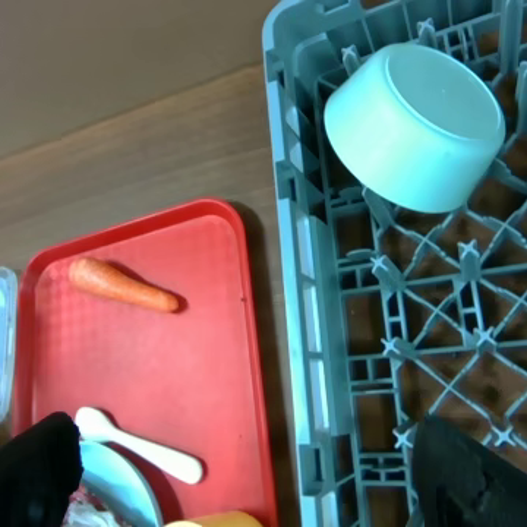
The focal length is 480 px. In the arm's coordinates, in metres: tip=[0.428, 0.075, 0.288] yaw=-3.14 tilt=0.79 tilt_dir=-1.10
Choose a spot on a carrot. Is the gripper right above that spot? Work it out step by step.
Carrot: pixel (97, 278)
Spot straight below the gripper: (409, 403)
Gap right in the image ≈ -0.288 m
Gap up in the image ≈ 0.116 m
Image right, in the arm's axes = (cos(yaw), sin(yaw)) = (cos(-3.14), sin(-3.14)) = (-1.000, -0.002)
Image up, in the arm's axes = (-sin(yaw), cos(yaw)) = (0.002, -1.000)
Move = gap right × image right + gap up × image up = -0.288 × (-1.000, -0.002) + 0.116 × (0.002, -1.000) = (0.288, -0.115) m
New position = tip + move = (0.428, 0.075) + (0.288, -0.115) = (0.716, -0.040) m
Length of the move = √(0.288² + (-0.115)²) = 0.310 m
Lined up (within 0.02 m)? 0.310 ≥ 0.02, so no
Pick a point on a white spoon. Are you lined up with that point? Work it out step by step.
White spoon: pixel (182, 466)
Spot straight below the gripper: (409, 403)
Gap right in the image ≈ -0.196 m
Gap up in the image ≈ -0.057 m
Image right, in the arm's axes = (cos(yaw), sin(yaw)) = (cos(-3.14), sin(-3.14)) = (-1.000, -0.002)
Image up, in the arm's axes = (-sin(yaw), cos(yaw)) = (0.002, -1.000)
Move = gap right × image right + gap up × image up = -0.196 × (-1.000, -0.002) + (-0.057) × (0.002, -1.000) = (0.196, 0.057) m
New position = tip + move = (0.428, 0.075) + (0.196, 0.057) = (0.624, 0.132) m
Length of the move = √(0.196² + 0.057²) = 0.204 m
Lined up (within 0.02 m)? 0.204 ≥ 0.02, so no
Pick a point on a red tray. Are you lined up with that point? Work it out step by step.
Red tray: pixel (163, 368)
Spot straight below the gripper: (409, 403)
Gap right in the image ≈ -0.225 m
Gap up in the image ≈ 0.029 m
Image right, in the arm's axes = (cos(yaw), sin(yaw)) = (cos(-3.14), sin(-3.14)) = (-1.000, -0.002)
Image up, in the arm's axes = (-sin(yaw), cos(yaw)) = (0.002, -1.000)
Move = gap right × image right + gap up × image up = -0.225 × (-1.000, -0.002) + 0.029 × (0.002, -1.000) = (0.225, -0.029) m
New position = tip + move = (0.428, 0.075) + (0.225, -0.029) = (0.653, 0.046) m
Length of the move = √(0.225² + (-0.029)²) = 0.227 m
Lined up (within 0.02 m)? 0.227 ≥ 0.02, so no
